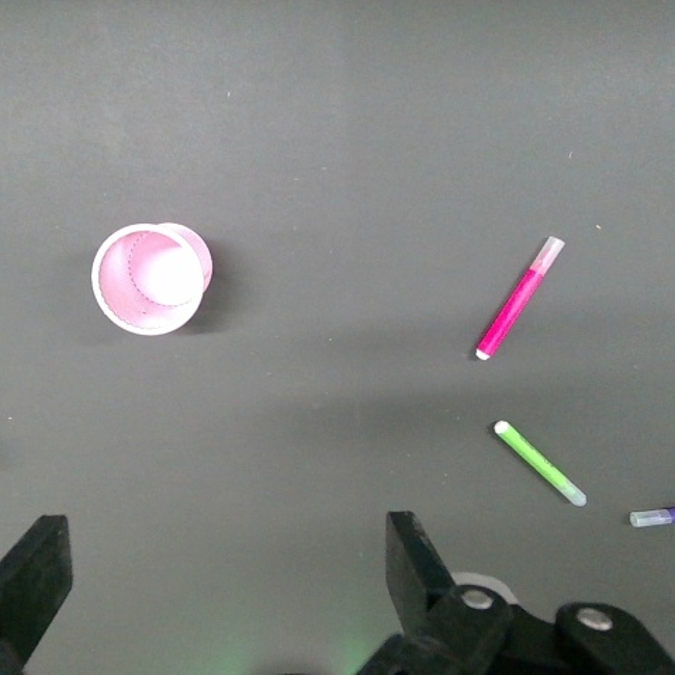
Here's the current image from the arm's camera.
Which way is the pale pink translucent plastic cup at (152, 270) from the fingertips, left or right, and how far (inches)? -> Left 3.9in.
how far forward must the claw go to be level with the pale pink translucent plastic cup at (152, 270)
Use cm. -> Roughly 37.5cm.
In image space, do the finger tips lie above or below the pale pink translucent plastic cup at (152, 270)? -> Below.
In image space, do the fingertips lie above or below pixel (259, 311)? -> Below.
